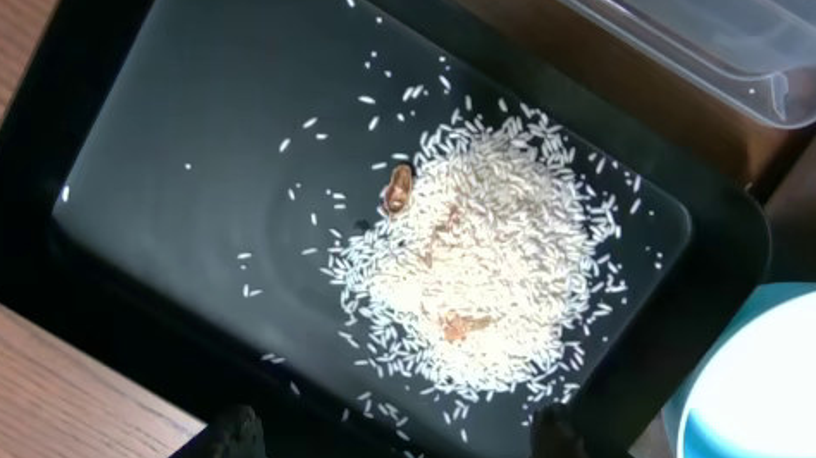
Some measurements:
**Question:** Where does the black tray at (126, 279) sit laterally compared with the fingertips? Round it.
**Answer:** left by 12 cm

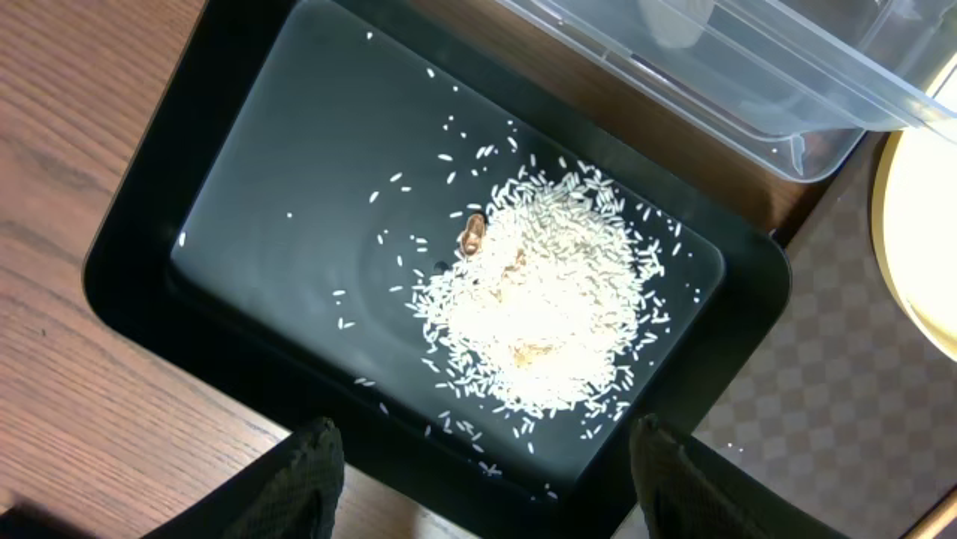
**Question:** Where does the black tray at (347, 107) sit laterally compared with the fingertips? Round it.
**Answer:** left by 6 cm

